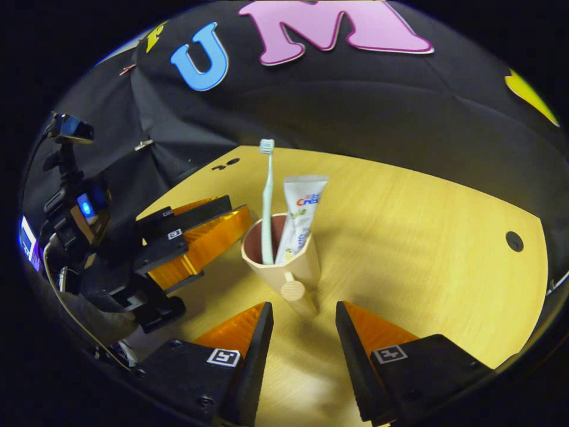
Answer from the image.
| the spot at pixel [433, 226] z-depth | 23.4 cm |
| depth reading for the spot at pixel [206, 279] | 28.1 cm |
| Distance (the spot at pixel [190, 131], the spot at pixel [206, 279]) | 87.4 cm |
